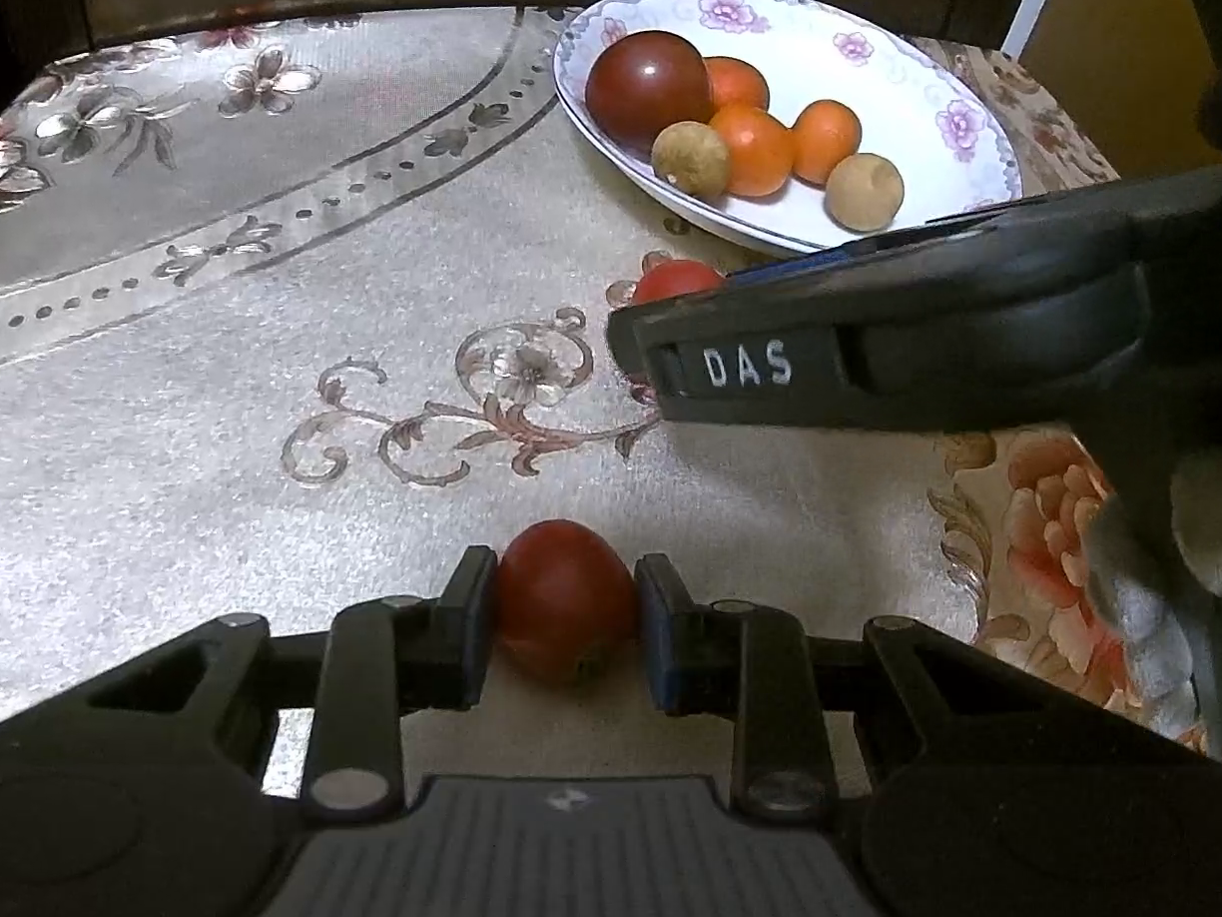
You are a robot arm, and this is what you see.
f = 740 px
[request] how wide the dark red tomato at pixel (562,592) is?
A. 1.8 in
B. 0.7 in
C. 1.1 in
D. 2.7 in
[reply] C
[request] How far into the scene is the dark red tomato at pixel (562,592), counting from the camera?
A. 5.4 in
B. 10.3 in
[reply] A
[request] How far back from the lens is the white flowered plate?
A. 10.4 in
B. 7.1 in
[reply] A
